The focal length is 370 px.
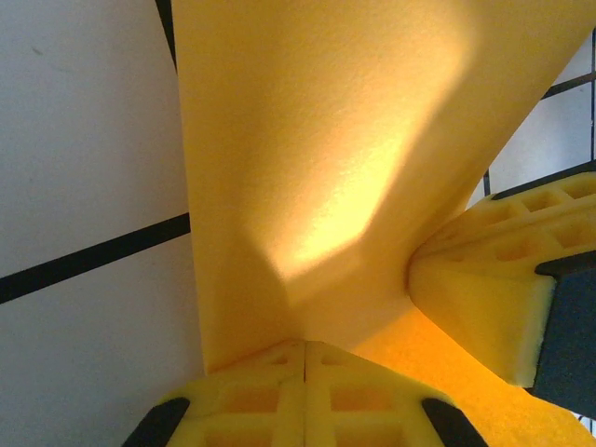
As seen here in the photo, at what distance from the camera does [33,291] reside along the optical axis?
0.061 meters

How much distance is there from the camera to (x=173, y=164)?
0.234 feet

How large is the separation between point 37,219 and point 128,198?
14 mm

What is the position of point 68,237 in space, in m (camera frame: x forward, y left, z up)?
(0.063, 0.039, -0.002)

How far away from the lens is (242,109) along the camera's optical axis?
2.63 inches

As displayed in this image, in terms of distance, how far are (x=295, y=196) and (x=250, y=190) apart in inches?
0.43

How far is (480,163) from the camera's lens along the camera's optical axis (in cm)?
11.8

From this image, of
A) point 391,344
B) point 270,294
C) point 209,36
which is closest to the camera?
point 209,36

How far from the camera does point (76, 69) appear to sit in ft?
0.199

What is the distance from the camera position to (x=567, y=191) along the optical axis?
104mm

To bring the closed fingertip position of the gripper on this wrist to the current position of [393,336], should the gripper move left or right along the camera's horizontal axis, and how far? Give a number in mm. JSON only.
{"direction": "right", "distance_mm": 28}

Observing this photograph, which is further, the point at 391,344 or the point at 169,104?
the point at 391,344

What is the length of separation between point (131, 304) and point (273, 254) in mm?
30

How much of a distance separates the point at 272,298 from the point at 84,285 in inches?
1.46

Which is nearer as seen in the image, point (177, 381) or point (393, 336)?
point (177, 381)

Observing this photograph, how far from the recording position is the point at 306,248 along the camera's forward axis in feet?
0.278

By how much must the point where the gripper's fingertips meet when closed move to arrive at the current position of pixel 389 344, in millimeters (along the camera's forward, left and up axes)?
(18, -27, -2)

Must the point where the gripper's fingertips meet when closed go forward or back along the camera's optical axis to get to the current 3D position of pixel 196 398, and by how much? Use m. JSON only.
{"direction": "back", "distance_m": 0.029}

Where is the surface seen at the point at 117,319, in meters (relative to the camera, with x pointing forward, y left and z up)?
(0.069, 0.034, -0.018)

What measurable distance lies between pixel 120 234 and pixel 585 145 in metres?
0.215

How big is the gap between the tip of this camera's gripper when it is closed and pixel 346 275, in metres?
0.024

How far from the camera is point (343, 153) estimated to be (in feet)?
0.273

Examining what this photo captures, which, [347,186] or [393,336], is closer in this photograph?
[347,186]

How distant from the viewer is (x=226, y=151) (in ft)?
0.224

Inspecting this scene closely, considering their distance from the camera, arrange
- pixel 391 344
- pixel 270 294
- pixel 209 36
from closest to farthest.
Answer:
pixel 209 36
pixel 270 294
pixel 391 344

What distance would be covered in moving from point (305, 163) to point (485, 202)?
0.073m

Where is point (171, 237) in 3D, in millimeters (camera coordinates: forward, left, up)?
(73, 25, -2)
